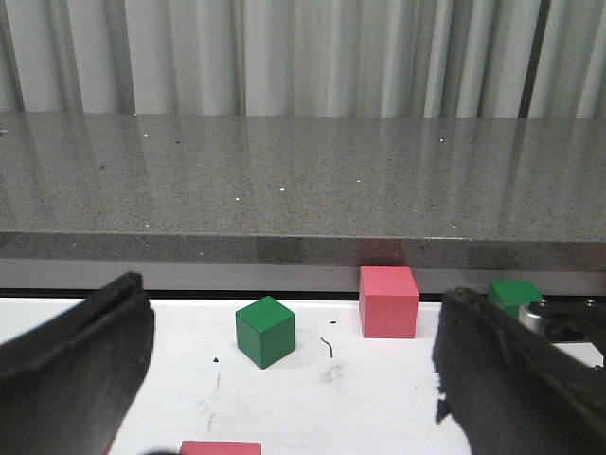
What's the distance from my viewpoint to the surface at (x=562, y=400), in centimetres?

6.8 cm

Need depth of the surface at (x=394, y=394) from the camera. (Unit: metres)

0.467 m

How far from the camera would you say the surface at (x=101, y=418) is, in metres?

0.087 m

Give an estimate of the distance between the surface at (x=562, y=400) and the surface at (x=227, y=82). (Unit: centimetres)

116.6 cm

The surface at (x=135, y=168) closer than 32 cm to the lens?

no

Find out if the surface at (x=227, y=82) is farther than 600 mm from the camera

yes

